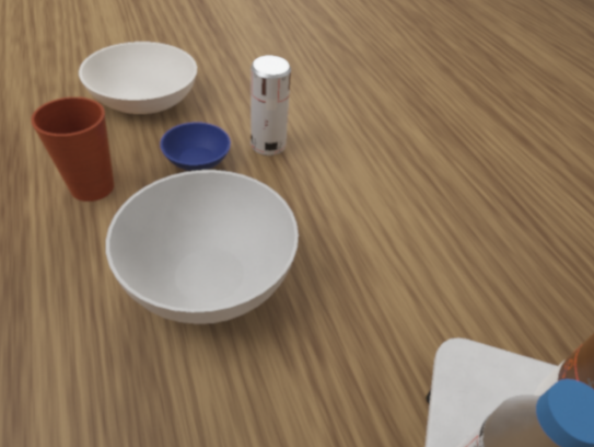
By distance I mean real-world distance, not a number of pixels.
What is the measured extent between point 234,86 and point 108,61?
20.6 cm

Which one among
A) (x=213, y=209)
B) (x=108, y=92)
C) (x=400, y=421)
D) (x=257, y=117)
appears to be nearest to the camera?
(x=400, y=421)

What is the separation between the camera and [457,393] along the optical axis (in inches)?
14.29

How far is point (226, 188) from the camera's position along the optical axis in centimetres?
55.7

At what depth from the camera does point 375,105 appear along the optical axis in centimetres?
80.9

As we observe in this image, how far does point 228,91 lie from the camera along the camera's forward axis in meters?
0.802

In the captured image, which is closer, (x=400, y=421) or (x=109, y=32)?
(x=400, y=421)

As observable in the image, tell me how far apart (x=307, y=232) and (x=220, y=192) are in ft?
0.400

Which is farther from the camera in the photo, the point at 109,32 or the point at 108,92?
the point at 109,32

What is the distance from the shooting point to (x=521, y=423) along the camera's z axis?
233mm

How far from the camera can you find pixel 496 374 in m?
0.377

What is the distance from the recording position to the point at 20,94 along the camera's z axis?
0.747m

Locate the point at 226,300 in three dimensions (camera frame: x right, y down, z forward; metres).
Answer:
(-0.077, 0.085, 0.510)

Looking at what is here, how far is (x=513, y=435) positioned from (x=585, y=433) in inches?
1.46

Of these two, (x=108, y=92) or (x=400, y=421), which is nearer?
(x=400, y=421)

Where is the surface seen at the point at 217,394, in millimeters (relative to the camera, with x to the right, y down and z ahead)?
(-76, 163, 444)

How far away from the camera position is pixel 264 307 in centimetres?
51.4

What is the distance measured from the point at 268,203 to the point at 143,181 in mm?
202

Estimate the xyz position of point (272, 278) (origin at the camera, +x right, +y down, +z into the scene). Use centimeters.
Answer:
(-2.6, 6.0, 50.6)

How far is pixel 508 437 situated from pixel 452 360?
0.146 meters

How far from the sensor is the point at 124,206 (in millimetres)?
496

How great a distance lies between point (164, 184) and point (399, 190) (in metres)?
0.327

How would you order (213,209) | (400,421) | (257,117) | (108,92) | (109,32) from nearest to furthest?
(400,421) < (213,209) < (257,117) < (108,92) < (109,32)
